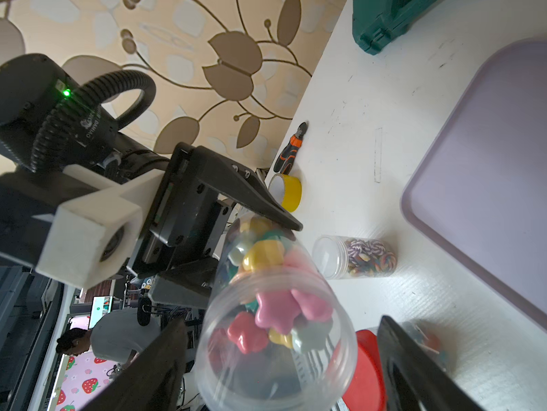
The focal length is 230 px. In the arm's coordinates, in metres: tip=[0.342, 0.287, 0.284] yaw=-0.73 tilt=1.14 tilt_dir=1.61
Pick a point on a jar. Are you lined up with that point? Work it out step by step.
Jar: at (346, 257)
Spot straight below the gripper: (496, 293)
Offset right in the picture ~ -0.109 m
Offset up in the picture ~ 0.034 m
Picture right, in the arm's axes = (cos(yaw), sin(yaw)) = (cos(-0.73), sin(-0.73)) = (0.745, -0.667)
Picture up, in the arm's axes = (-sin(yaw), cos(yaw)) = (0.667, 0.745)
Move = offset right * picture right + offset up * picture up = -0.109 * (0.745, -0.667) + 0.034 * (0.667, 0.745) = (-0.059, 0.098) m
Target = tip + move = (0.342, 0.287) + (-0.059, 0.098) = (0.283, 0.385) m
Distance to move = sqrt((-0.059)**2 + 0.098**2) = 0.114 m
Lined up (within 0.02 m)? 0.114 >= 0.02, so no
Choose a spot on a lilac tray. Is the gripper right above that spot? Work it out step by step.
Lilac tray: at (501, 193)
Spot straight below the gripper: (496, 293)
Offset right in the picture ~ 0.022 m
Offset up in the picture ~ 0.096 m
Picture right, in the arm's axes = (cos(yaw), sin(yaw)) = (cos(-0.73), sin(-0.73)) = (0.745, -0.667)
Picture up, in the arm's axes = (-sin(yaw), cos(yaw)) = (0.667, 0.745)
Move = offset right * picture right + offset up * picture up = 0.022 * (0.745, -0.667) + 0.096 * (0.667, 0.745) = (0.080, 0.057) m
Target = tip + move = (0.342, 0.287) + (0.080, 0.057) = (0.422, 0.344) m
Distance to move = sqrt(0.080**2 + 0.057**2) = 0.098 m
Lined up (within 0.02 m)? 0.098 >= 0.02, so no
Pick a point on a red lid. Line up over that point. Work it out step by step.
Red lid: at (364, 397)
Spot straight below the gripper: (496, 293)
Offset right in the picture ~ -0.079 m
Offset up in the picture ~ -0.088 m
Picture right, in the arm's axes = (cos(yaw), sin(yaw)) = (cos(-0.73), sin(-0.73)) = (0.745, -0.667)
Picture up, in the arm's axes = (-sin(yaw), cos(yaw)) = (0.667, 0.745)
Move = offset right * picture right + offset up * picture up = -0.079 * (0.745, -0.667) + (-0.088) * (0.667, 0.745) = (-0.118, -0.013) m
Target = tip + move = (0.342, 0.287) + (-0.118, -0.013) = (0.224, 0.274) m
Distance to move = sqrt((-0.118)**2 + (-0.013)**2) = 0.119 m
Lined up already (within 0.02 m)? 0.119 >= 0.02, so no
